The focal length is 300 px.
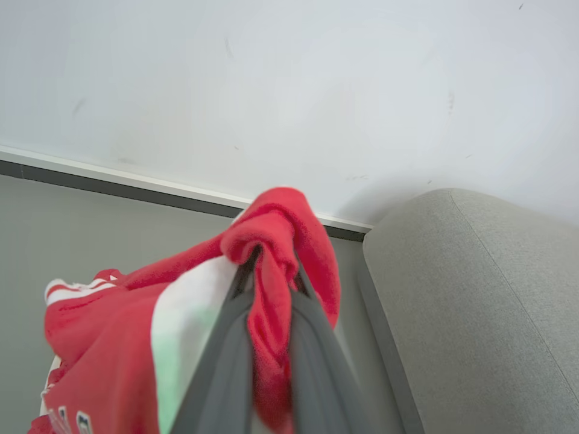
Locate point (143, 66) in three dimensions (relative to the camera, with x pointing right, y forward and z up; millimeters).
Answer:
(-225, 442, 234)

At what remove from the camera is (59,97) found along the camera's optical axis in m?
0.446

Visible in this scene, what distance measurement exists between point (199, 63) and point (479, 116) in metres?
0.554

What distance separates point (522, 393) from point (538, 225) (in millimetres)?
329

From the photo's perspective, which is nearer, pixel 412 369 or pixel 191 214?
pixel 412 369

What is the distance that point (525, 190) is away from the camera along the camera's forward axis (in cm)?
85.1

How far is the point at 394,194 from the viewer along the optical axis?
0.779m

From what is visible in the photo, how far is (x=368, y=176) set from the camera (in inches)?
28.04

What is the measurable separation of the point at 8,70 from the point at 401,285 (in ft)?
2.480

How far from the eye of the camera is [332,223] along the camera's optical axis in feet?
2.640

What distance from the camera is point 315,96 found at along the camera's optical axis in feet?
1.763

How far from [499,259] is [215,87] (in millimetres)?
538

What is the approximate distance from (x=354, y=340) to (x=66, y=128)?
719 millimetres

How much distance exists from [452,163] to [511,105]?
156 mm

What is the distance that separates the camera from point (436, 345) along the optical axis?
496mm

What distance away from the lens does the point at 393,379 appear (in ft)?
1.889

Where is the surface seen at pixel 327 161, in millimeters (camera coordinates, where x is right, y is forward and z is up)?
(81, 655, 121)

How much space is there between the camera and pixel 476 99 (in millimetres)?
600

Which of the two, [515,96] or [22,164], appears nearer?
[22,164]

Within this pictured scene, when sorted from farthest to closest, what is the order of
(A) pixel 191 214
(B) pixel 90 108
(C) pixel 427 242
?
(A) pixel 191 214
(C) pixel 427 242
(B) pixel 90 108

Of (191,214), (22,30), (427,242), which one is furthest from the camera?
(191,214)

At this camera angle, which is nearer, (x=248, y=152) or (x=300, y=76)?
(x=300, y=76)

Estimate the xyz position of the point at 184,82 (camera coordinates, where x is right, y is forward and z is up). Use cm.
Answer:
(-17.1, 47.3, 21.9)
